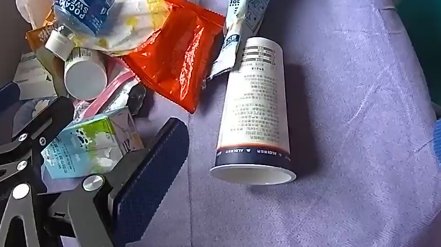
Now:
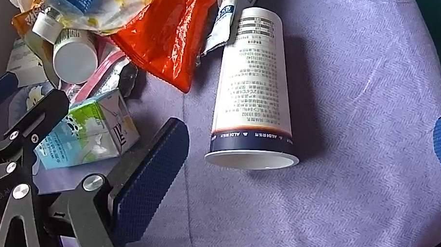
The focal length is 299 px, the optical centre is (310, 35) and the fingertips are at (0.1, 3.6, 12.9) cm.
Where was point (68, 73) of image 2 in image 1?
[78, 90]
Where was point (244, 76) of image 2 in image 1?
[248, 99]
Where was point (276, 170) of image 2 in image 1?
[274, 186]
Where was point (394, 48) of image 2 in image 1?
[385, 75]
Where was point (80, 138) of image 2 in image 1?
[89, 150]
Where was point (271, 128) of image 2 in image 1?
[271, 145]
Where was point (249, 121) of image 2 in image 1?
[251, 139]
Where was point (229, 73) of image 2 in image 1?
[234, 96]
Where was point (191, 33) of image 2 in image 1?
[198, 58]
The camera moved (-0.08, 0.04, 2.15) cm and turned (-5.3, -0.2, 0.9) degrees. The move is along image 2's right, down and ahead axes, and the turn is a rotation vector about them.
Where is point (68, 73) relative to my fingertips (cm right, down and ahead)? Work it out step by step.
Same point in image 1: (78, 90)
Lens distortion: too large to triangulate
Estimated depth ≈ 22.4 cm
Right of the camera ≈ -24.1 cm
Down from the camera ≈ 3.8 cm
Offset = (right, down, depth) - fingertips = (-24.1, 3.8, 22.4) - (0.1, 3.6, 12.9) = (-24.2, 0.2, 9.5) cm
Between the fingers? no
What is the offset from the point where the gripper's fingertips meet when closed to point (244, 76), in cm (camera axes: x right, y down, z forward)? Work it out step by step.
Same point in image 1: (248, 99)
Lens distortion: small
Corrected for the turn = (248, 99) rotated by (5.3, 0.2, -0.9) degrees = (251, 71)
Parallax in x = 251 - 244 = 7 px, too small to triangulate
Estimated depth ≈ 18.3 cm
Right of the camera ≈ -4.2 cm
Down from the camera ≈ 2.5 cm
Offset = (right, down, depth) - fingertips = (-4.2, 2.5, 18.3) - (0.1, 3.6, 12.9) = (-4.3, -1.1, 5.4) cm
Between the fingers? no
